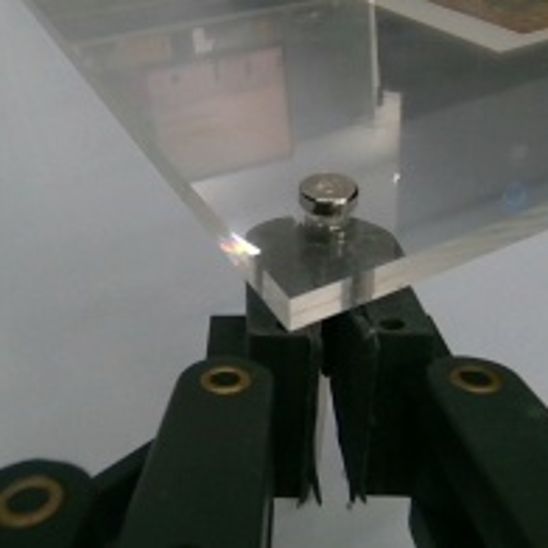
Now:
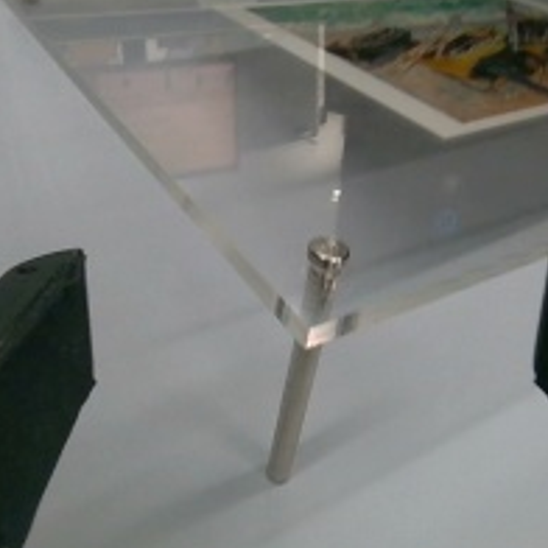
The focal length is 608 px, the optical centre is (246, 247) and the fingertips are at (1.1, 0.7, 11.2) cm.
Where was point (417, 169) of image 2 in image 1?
[476, 109]
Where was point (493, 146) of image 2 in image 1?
out of view
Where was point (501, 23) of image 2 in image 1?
out of view
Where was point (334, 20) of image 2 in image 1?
out of view
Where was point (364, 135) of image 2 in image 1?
[395, 56]
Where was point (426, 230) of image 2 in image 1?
[490, 182]
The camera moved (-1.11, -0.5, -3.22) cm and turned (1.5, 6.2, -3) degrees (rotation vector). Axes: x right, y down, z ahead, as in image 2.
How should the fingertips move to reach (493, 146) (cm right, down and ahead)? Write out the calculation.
In image 1: out of view, so can't triangulate
Depth ≈ 16.9 cm
Right of the camera = (x − centre x) × depth / focal length = (493 − 246) × 16.9 / 608 = 6.9 cm
Down from the camera = (y − centre y) × depth / focal length = (146 − 247) × 16.9 / 608 = -2.8 cm
From the fingertips = (right, down, depth) − fingertips = (6.9, -2.8, 16.9) − (1.1, 0.7, 11.2) = (5.8, -3.5, 5.7) cm
Between the fingers? no
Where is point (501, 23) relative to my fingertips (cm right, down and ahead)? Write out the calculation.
In image 1: out of view, so can't triangulate
Depth ≈ 27.0 cm
Right of the camera ≈ 11.5 cm
Down from the camera ≈ -10.0 cm
From the fingertips = (right, down, depth) − fingertips = (11.5, -10.0, 27.0) − (1.1, 0.7, 11.2) = (10.4, -10.7, 15.8) cm
Between the fingers? no
